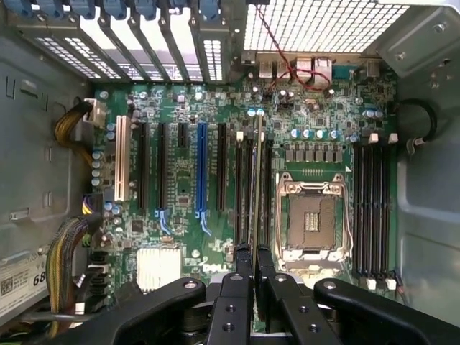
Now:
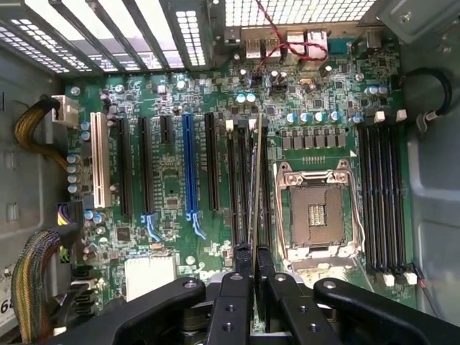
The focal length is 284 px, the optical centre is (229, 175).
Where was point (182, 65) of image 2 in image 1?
[201, 79]
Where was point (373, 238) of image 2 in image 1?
[360, 246]
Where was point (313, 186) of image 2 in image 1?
[309, 195]
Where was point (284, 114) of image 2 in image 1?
[289, 129]
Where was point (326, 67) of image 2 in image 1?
[330, 90]
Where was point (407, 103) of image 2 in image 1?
[399, 128]
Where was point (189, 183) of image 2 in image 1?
[200, 185]
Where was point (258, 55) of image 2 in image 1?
[270, 75]
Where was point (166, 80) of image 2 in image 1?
[185, 91]
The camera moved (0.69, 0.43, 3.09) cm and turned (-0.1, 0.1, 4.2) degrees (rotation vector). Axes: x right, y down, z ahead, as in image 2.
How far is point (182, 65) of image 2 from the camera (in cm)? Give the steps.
In image 1: (201, 79)
Lens distortion: small
Corrected for the turn = (201, 79) rotated by (0.1, -0.1, -4.2) degrees = (194, 81)
Shift in y = 81 - 65 = 16 px
Pixels from centre = 81 - 175 = -94 px
Depth = (focal length · move down - pixels from centre · move ahead) / shift = (284 · 0.43 - (-94) · 3.09) / 16 = (122.12 - (-290.46)) / 16 = 412.58 / 16 = 25.8 cm
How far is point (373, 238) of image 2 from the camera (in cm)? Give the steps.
In image 1: (360, 246)
Lens distortion: small
Corrected for the turn = (360, 246) rotated by (0.1, -0.1, -4.2) degrees = (364, 236)
Shift in x = 364 - 373 = -9 px, too small to triangulate
Depth ≈ 26.3 cm
